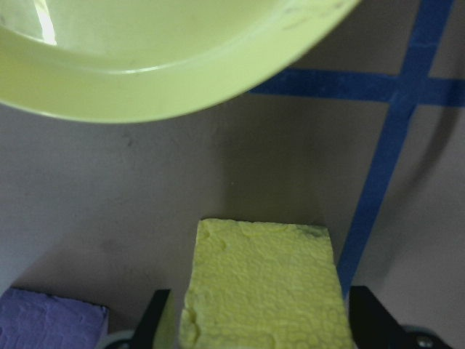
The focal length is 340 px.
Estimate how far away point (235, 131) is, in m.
0.132
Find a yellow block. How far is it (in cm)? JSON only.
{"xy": [264, 285], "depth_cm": 12.6}
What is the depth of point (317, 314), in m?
0.117
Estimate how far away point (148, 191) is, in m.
0.150
